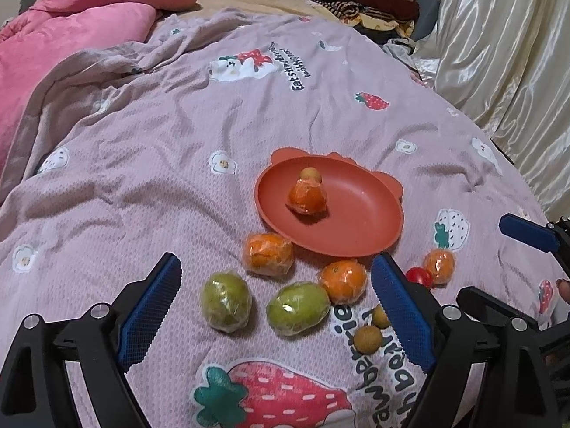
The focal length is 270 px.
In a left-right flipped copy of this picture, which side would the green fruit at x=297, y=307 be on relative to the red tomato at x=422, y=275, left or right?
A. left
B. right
B
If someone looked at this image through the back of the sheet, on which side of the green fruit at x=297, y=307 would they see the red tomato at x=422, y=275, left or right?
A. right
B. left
B
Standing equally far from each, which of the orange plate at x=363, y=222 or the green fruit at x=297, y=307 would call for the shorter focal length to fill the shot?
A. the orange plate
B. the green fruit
A
